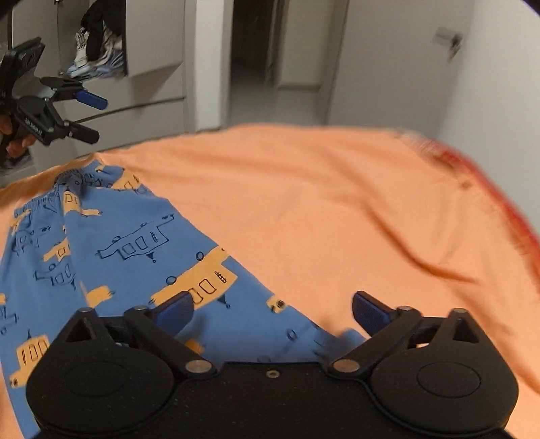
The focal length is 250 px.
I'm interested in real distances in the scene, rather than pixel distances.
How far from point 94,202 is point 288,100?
92.69 inches

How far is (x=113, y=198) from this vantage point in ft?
0.81

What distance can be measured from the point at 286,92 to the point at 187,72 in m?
1.47

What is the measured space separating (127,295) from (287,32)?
3.11 meters

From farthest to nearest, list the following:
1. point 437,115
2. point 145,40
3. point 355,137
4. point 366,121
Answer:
point 366,121 > point 437,115 > point 145,40 > point 355,137

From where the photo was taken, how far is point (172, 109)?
1.38 meters

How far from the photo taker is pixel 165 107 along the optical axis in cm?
135.3

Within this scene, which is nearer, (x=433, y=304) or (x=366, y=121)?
(x=433, y=304)

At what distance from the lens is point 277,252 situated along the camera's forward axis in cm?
22.1

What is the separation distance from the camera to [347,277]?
20.8 centimetres

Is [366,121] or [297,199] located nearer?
[297,199]

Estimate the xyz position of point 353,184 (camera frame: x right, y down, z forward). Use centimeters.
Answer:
(9.3, -5.7, 28.9)

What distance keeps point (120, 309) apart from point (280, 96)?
101.29 inches

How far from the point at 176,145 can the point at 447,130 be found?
1582 mm

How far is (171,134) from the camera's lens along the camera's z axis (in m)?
1.52

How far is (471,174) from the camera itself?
1.232 ft

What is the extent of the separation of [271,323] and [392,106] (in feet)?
5.56

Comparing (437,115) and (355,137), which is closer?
(355,137)

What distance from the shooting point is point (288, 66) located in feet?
8.40

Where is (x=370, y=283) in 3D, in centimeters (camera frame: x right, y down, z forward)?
(8.2, 4.5, 20.6)

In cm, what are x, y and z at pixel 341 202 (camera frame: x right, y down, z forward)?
(7.2, -3.3, 27.2)

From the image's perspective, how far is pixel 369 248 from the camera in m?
0.23

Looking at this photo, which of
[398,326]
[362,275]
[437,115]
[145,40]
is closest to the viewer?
[398,326]
